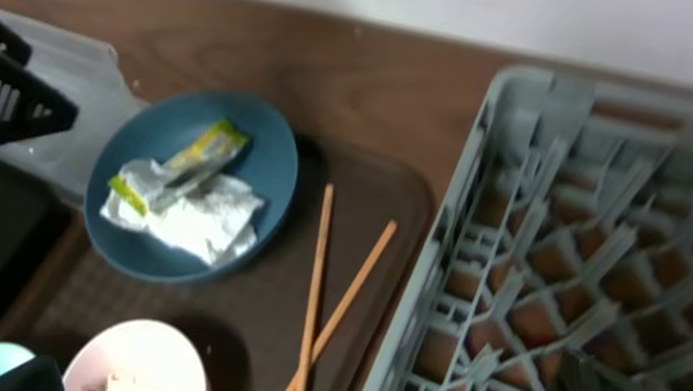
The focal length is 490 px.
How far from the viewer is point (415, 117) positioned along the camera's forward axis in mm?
499

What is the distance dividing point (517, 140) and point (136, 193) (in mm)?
334

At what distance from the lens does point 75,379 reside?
358 mm

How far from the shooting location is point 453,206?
0.337m

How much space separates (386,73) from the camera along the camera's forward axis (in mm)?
531

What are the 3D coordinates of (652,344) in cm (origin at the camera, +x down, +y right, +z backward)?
(10.5, 21.4, -36.3)

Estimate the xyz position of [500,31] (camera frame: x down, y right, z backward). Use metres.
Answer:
(-0.163, 0.152, -0.515)

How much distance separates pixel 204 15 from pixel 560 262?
1.614ft

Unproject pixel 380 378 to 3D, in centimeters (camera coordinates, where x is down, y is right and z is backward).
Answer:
(10.6, 1.9, -28.5)

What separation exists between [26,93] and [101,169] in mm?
238

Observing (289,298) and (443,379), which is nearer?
(443,379)

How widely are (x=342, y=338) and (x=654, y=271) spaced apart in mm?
239

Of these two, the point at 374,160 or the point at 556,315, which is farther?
the point at 374,160

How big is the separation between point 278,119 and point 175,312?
0.647 ft

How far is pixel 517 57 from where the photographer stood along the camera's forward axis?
1.711ft

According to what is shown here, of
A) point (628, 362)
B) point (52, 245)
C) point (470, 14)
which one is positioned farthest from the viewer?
point (470, 14)

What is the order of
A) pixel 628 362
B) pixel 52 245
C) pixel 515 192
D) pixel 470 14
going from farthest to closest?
pixel 470 14
pixel 52 245
pixel 515 192
pixel 628 362

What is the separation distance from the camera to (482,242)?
414mm

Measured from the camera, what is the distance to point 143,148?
1.577ft

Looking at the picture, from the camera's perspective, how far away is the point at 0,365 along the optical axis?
37.7 cm

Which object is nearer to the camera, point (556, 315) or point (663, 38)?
point (556, 315)

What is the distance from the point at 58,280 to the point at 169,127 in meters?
0.185

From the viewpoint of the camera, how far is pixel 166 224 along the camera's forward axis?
0.430m
